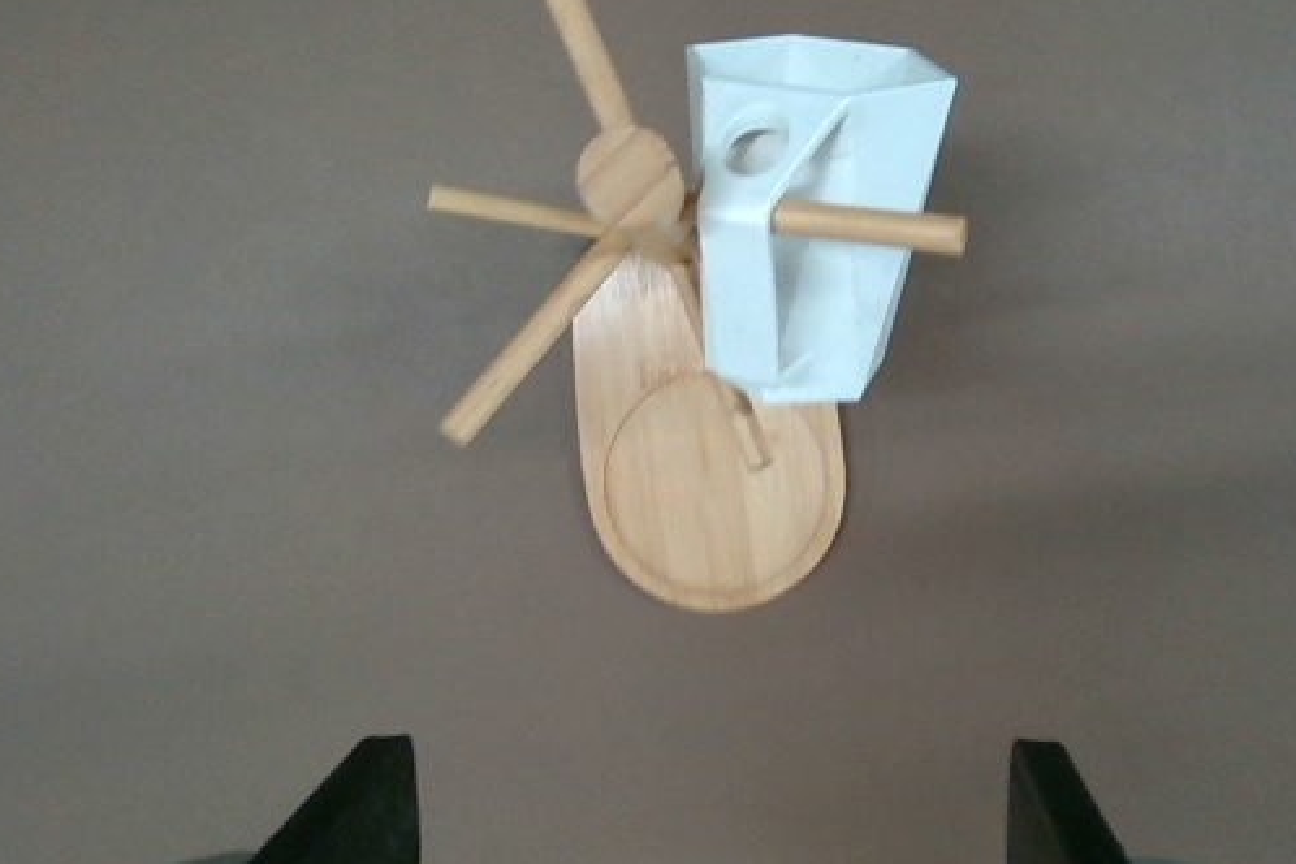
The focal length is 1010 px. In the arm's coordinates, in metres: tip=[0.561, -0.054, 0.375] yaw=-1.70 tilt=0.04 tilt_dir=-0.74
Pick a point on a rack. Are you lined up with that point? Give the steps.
Rack: pixel (719, 513)
Going straight down, the gripper lands at: (740, 501)
Error right in the picture ≈ -0.010 m
Error up in the picture ≈ -0.006 m
Picture right, in the arm's axes = (cos(yaw), sin(yaw)) = (cos(-1.70), sin(-1.70)) = (-0.129, -0.992)
Picture up, in the arm's axes = (-sin(yaw), cos(yaw)) = (0.992, -0.129)
Move = error right × picture right + error up × picture up = -0.010 × (-0.129, -0.992) + (-0.006) × (0.992, -0.129) = (-0.005, 0.011) m
New position = tip + move = (0.561, -0.054) + (-0.005, 0.011) = (0.556, -0.043) m
Length of the move = √((-0.005)² + 0.011²) = 0.012 m
Lined up (within 0.02 m)? 0.012 < 0.02, so yes
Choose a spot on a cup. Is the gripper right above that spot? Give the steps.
Cup: pixel (821, 292)
Going straight down, the gripper lands at: (740, 501)
Error right in the picture ≈ 0.028 m
Error up in the picture ≈ 0.091 m
Picture right, in the arm's axes = (cos(yaw), sin(yaw)) = (cos(-1.70), sin(-1.70)) = (-0.129, -0.992)
Picture up, in the arm's axes = (-sin(yaw), cos(yaw)) = (0.992, -0.129)
Move = error right × picture right + error up × picture up = 0.028 × (-0.129, -0.992) + 0.091 × (0.992, -0.129) = (0.087, -0.040) m
New position = tip + move = (0.561, -0.054) + (0.087, -0.040) = (0.648, -0.094) m
Length of the move = √(0.087² + (-0.040)²) = 0.096 m
Lined up (within 0.02 m)? 0.096 ≥ 0.02, so no
